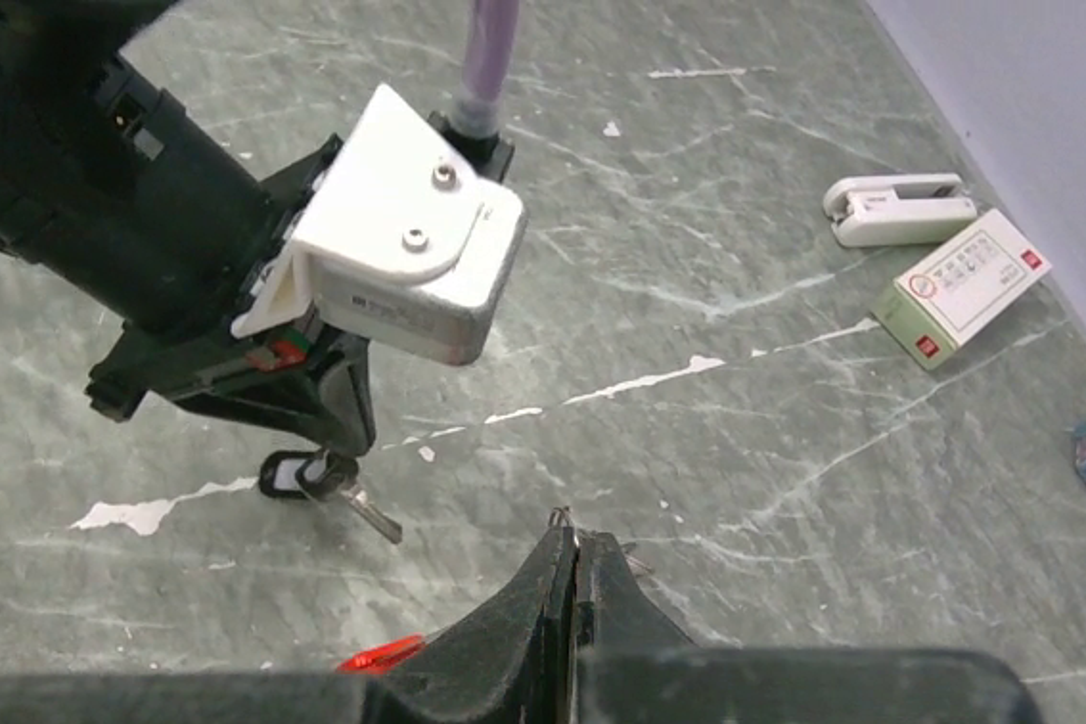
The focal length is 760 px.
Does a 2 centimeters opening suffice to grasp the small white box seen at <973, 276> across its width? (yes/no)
no
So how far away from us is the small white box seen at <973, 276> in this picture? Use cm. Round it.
about 46 centimeters
